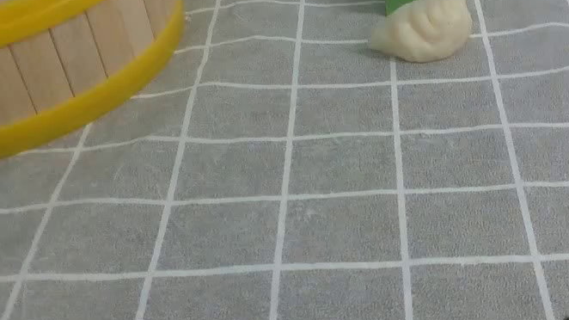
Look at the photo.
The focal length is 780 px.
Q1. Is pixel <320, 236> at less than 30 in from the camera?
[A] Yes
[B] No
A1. A

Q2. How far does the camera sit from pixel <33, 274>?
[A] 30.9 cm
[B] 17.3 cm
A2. A

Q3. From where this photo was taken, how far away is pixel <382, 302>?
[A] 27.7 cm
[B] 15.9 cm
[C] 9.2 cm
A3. A

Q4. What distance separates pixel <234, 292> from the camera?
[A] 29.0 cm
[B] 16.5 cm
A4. A

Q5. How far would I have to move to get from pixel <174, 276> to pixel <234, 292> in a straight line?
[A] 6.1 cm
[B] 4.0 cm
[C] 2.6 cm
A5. C

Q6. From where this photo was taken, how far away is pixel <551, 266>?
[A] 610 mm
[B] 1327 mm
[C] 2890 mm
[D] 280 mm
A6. D

